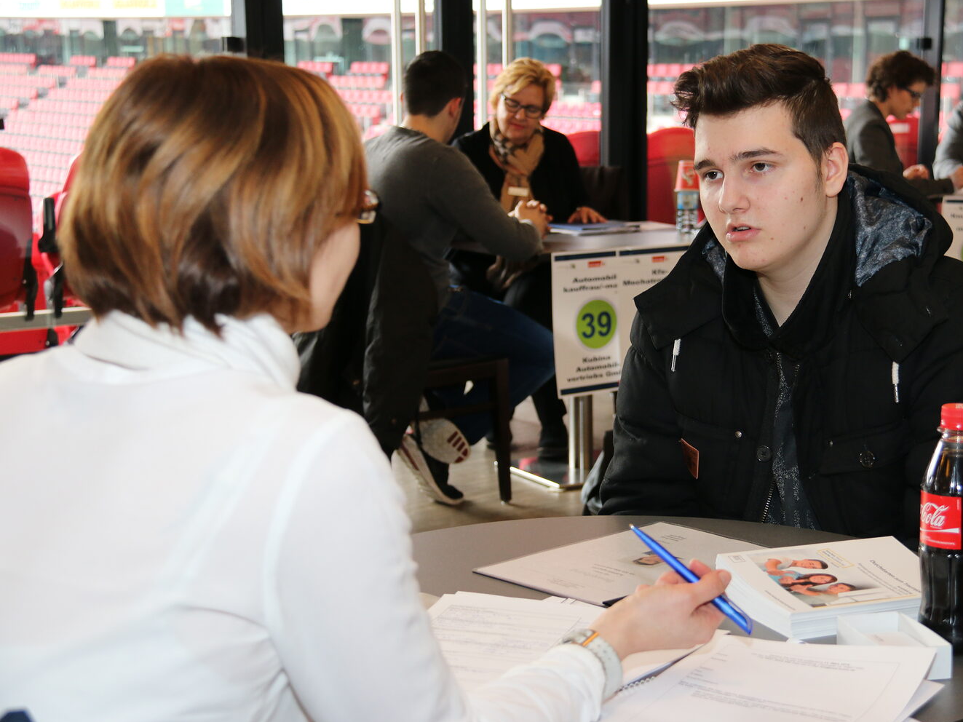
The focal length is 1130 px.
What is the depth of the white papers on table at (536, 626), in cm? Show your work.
Endpoints: (444, 656), (691, 650)
Actual size ~ 26.5 cm
Size in pixels = sqrt((691 - 444)**2 + (656 - 650)**2) = 247 px
Depth = focal length * actual size / size in pixels = 1130 * 26.5 / 247 = 121.2 cm
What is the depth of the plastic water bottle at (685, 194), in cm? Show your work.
Endpoints: (686, 160), (689, 238)
Actual size ~ 31.2 cm
Size in pixels = sqrt((689 - 686)**2 + (238 - 160)**2) = 78 px
Depth = focal length * actual size / size in pixels = 1130 * 31.2 / 78 = 452.0 cm
